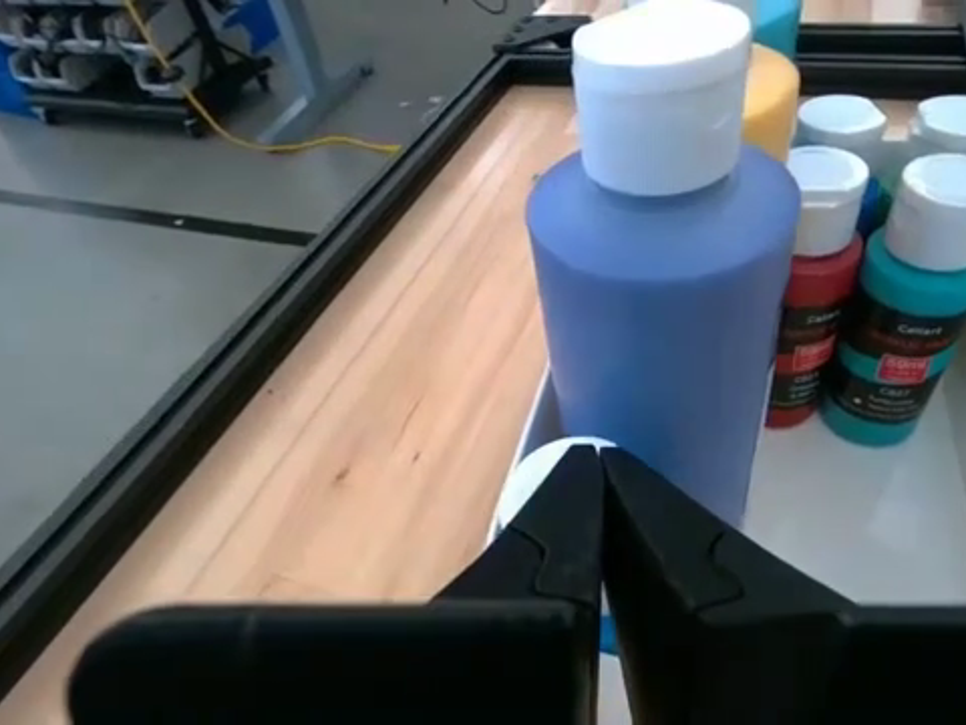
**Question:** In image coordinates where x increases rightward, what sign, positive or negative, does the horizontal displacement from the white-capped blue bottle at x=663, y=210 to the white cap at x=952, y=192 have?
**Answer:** positive

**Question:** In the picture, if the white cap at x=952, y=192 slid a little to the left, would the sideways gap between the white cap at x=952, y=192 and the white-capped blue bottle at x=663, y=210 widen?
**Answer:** no

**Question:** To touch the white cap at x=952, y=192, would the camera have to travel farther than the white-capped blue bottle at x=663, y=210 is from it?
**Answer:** yes

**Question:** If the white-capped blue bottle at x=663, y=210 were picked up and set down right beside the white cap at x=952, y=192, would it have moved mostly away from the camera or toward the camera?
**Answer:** away from the camera

